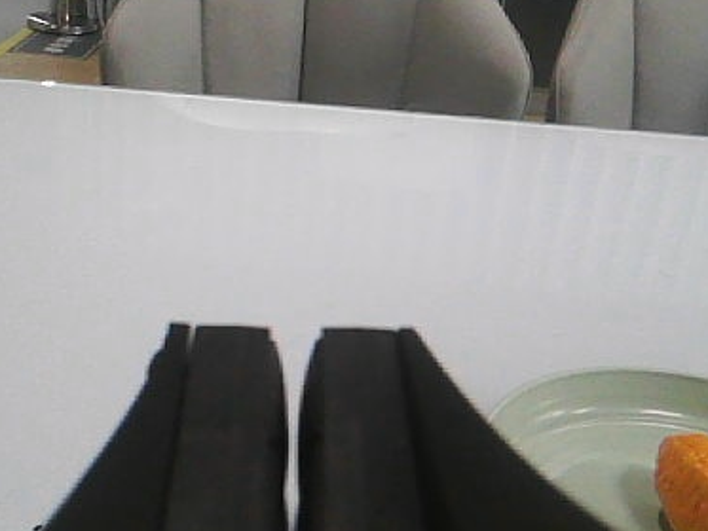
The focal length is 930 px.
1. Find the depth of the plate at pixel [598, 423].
442 mm
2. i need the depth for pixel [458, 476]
83 mm
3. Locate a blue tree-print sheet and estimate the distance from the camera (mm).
blue tree-print sheet not visible
